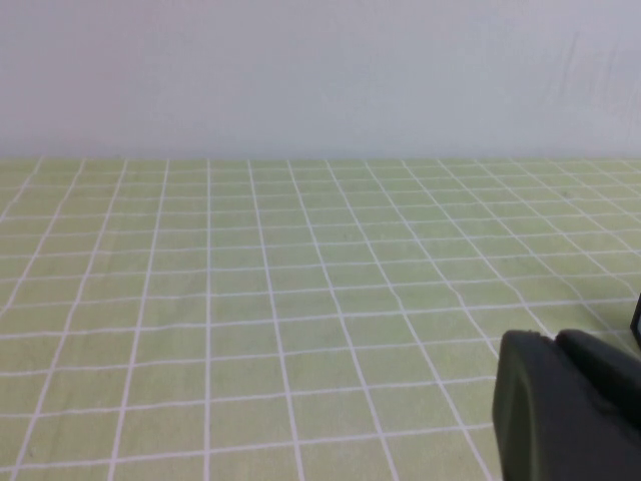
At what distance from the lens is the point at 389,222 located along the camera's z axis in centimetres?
62.8

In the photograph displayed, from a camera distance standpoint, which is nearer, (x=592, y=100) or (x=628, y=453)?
(x=628, y=453)

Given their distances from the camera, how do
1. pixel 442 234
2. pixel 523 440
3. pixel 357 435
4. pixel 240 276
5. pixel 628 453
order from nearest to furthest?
1. pixel 628 453
2. pixel 523 440
3. pixel 357 435
4. pixel 240 276
5. pixel 442 234

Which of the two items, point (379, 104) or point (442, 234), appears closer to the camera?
point (442, 234)

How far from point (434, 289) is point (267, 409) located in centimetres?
19.7

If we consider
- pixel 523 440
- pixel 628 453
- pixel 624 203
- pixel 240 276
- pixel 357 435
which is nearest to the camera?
pixel 628 453

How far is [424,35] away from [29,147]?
0.494 metres

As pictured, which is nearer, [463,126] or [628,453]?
[628,453]

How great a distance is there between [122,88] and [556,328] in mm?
542

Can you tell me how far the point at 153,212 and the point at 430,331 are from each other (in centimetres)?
33.3

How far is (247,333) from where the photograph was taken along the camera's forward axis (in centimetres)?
44.4

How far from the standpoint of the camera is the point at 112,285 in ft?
1.650

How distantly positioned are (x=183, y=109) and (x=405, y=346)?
44.7cm

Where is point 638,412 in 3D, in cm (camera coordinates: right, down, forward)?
(4.4, 2.2, 8.3)

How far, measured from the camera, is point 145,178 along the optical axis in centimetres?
72.8

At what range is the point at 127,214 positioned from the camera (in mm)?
633

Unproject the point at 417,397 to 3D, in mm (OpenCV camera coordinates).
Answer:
(64, 94, 384)

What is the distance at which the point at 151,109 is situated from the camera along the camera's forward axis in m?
0.733

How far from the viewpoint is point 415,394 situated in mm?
387

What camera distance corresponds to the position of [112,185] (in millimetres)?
706

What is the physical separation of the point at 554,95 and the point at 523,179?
11.5 cm

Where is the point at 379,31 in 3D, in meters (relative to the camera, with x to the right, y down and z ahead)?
(0.072, -0.253, 0.707)

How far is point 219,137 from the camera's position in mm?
761
